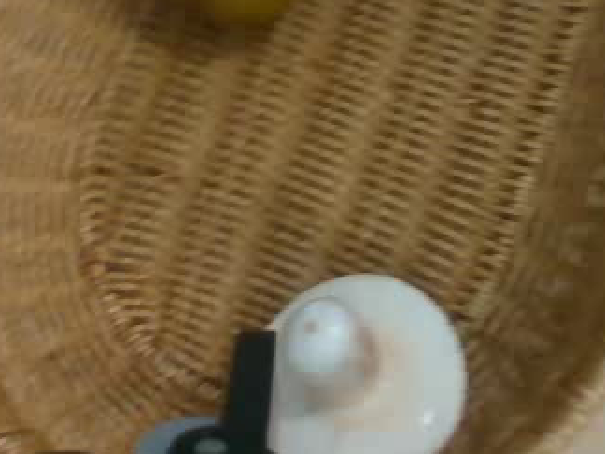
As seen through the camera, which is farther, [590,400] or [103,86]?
[103,86]

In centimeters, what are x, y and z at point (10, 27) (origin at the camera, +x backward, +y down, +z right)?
(-42.6, -7.5, -11.0)

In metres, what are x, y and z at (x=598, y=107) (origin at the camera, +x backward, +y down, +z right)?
(-0.409, -0.044, 0.108)

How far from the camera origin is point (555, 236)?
406 millimetres

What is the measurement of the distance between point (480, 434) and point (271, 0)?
6.77 inches

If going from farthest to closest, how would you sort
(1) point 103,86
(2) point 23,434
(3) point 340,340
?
(1) point 103,86 > (2) point 23,434 > (3) point 340,340

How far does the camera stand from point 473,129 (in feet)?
1.401

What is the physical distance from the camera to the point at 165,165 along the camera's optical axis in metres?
0.446

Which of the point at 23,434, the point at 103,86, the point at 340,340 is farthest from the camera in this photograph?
the point at 103,86

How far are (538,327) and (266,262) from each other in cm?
10.6

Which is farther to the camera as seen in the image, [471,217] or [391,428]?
[471,217]

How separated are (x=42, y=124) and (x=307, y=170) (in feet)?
0.345

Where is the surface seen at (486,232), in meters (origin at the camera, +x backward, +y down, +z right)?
(-0.420, 0.002, 0.069)

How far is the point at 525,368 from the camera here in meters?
0.388

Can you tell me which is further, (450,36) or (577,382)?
(450,36)

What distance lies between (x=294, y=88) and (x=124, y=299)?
0.345ft

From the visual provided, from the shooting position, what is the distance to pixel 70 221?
446mm

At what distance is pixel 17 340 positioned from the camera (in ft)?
1.383

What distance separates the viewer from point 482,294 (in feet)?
1.363

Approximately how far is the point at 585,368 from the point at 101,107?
0.215m

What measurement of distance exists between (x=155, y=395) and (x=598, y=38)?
21.3 cm

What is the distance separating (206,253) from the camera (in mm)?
437

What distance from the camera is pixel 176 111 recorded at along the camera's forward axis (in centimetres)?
44.8
